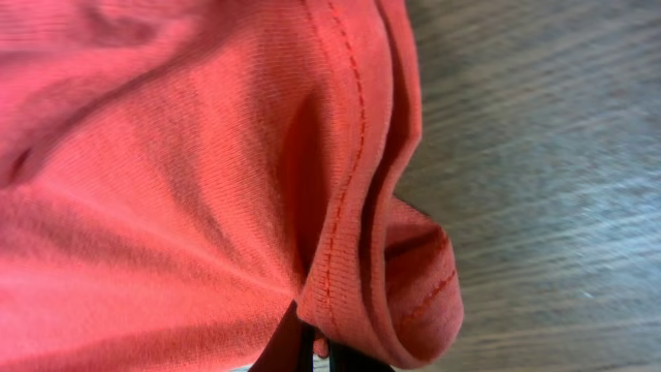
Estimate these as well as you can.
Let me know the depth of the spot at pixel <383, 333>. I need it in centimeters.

The spot at pixel <383, 333> sits about 7.7 cm away.

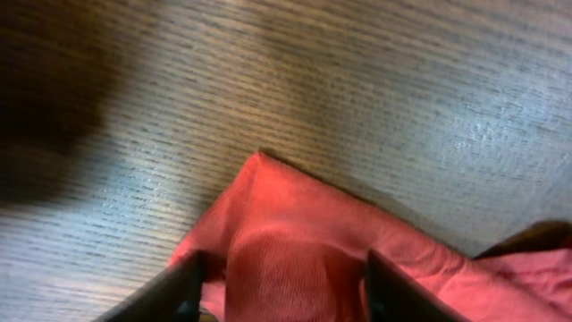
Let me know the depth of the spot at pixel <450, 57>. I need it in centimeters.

The spot at pixel <450, 57> sits about 7.7 cm away.

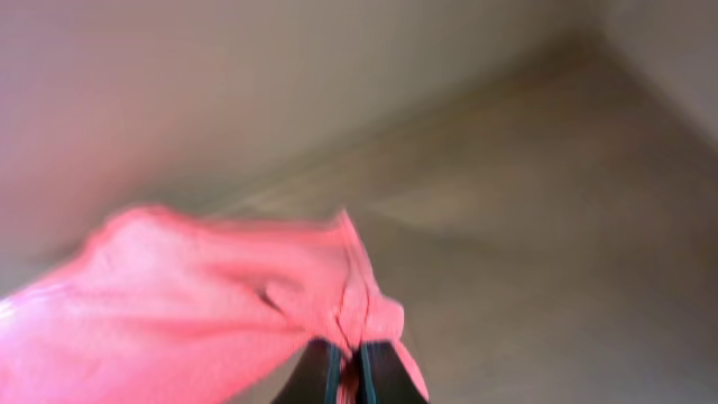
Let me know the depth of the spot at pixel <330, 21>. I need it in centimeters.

The spot at pixel <330, 21> sits about 40.6 cm away.

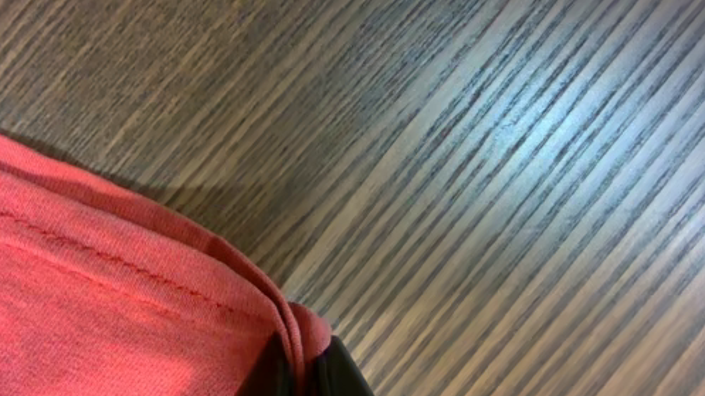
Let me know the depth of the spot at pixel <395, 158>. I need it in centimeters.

The spot at pixel <395, 158> sits about 11.5 cm away.

